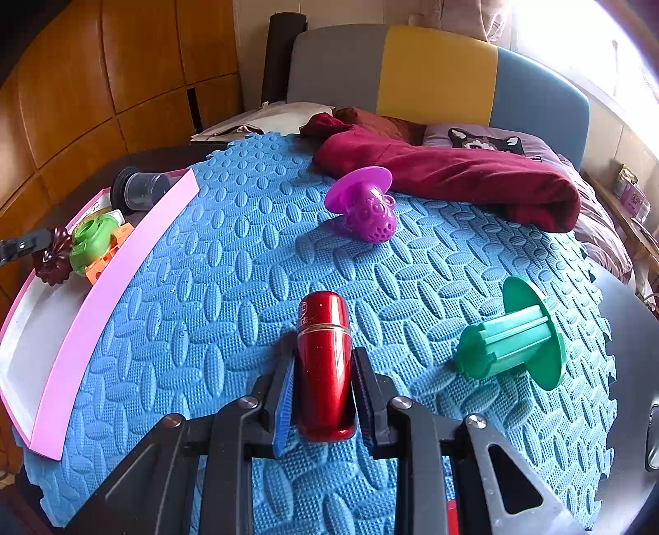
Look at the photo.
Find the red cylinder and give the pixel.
(325, 362)
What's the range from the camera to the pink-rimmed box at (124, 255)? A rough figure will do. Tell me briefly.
Depth: 15 cm.
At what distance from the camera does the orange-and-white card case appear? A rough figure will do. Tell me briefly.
I'd need a view that shows the orange-and-white card case, and this one doesn't.
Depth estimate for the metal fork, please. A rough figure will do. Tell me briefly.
I can't answer that: there isn't a metal fork in the photo.
